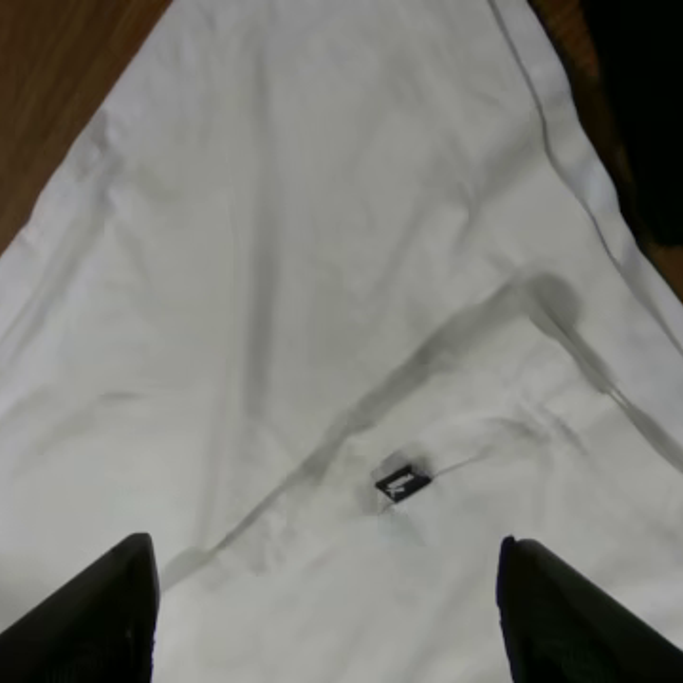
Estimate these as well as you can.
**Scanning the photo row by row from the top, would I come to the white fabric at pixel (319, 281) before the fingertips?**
yes

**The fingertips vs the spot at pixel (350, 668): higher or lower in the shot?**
higher

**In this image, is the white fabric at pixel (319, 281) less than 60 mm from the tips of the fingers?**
no

